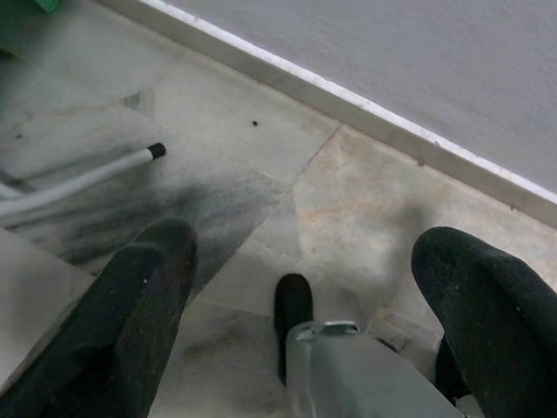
Q1. How far from the camera would you say the white table leg at <86, 178> is (inches)? Round it. Answer in a sentence.
A1. The camera is 23 inches from the white table leg at <86, 178>.

Q2. How far does pixel <272, 14> lie from the point of view of this shot (inches)? Round it. Tell me briefly.
A2. Maybe 21 inches.

Q3. Which one is less deep in the scene, pixel <164, 287> or pixel <77, 40>? Answer in a sentence.
A3. That's pixel <164, 287>.

Q4. Pick the farther one: pixel <460, 269> or pixel <56, 286>. Answer in a sentence.
A4. I'd go with pixel <56, 286>.

Q5. Now determine: pixel <126, 97> or pixel <514, 345>, which is farther from the camera? Tell me briefly.
A5. Looks like pixel <126, 97>.

Q6. Estimate the real-world distance between the white table leg at <86, 178> and pixel <460, 269>. Measure in inches. Round it. Tell me briefly.
A6. About 24 inches apart.

